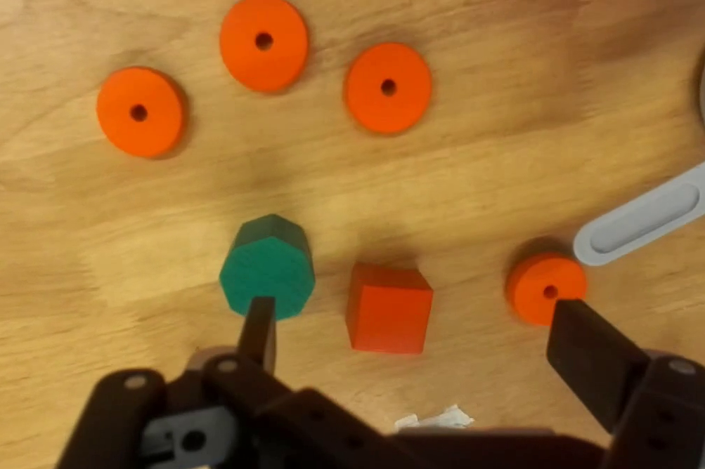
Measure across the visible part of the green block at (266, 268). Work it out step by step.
Actual size ≈ 3.7 cm
Edges: (229, 252), (313, 288)
Size in pixels = √((313 - 229)² + (288 - 252)²) = 91 px
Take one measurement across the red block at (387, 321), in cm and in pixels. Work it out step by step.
Actual size ≈ 4.1 cm
Edges: (385, 353), (393, 266)
Size in pixels = √((393 - 385)² + (353 - 266)²) = 87 px
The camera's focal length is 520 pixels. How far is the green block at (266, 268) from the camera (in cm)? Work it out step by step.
Depth = focal length · actual size / size in pixels = 520 · 3.7 / 91 = 21.1 cm
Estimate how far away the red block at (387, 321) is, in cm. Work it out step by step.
Depth = focal length · actual size / size in pixels = 520 · 4.1 / 87 = 24.5 cm
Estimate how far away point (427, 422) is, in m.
0.278
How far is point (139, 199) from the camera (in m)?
0.235
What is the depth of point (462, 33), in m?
0.222
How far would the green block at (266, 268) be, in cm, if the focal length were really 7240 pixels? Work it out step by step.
Depth = focal length · actual size / size in pixels = 7240 · 3.7 / 91 = 294.4 cm
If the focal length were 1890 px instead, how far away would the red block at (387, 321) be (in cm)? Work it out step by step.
Depth = focal length · actual size / size in pixels = 1890 · 4.1 / 87 = 89.1 cm
